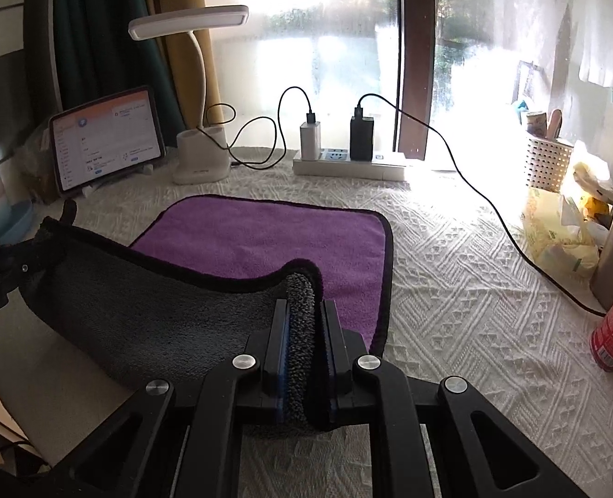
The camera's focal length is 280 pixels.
pixel (437,226) to pixel (490,165) straight line (centimeters) = 31.5
pixel (106,316) depth estimate (centimeters) = 15.5
pixel (193,39) distance from lens (centimeters) = 30.8
range to pixel (490,165) (centimeters) = 48.7
pixel (437,226) distance to camera (centimeters) = 32.5
distance pixel (426,56) to pixel (106,316) (centimeters) = 63.2
